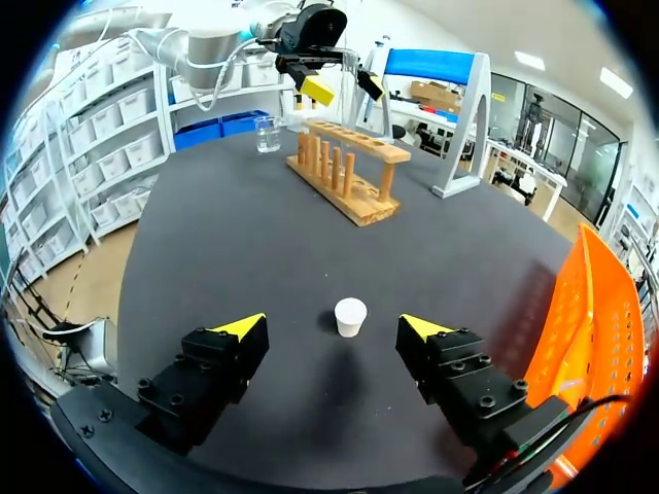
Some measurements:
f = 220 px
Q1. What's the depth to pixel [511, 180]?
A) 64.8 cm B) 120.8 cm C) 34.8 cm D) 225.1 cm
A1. D) 225.1 cm

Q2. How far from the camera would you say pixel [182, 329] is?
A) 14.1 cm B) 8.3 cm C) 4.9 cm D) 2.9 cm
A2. A) 14.1 cm

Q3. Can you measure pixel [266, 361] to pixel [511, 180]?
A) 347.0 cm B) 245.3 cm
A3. A) 347.0 cm

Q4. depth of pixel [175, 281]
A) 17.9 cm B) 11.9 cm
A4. A) 17.9 cm

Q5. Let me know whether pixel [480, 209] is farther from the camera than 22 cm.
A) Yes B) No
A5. A) Yes

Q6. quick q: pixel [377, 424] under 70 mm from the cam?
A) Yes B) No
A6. B) No

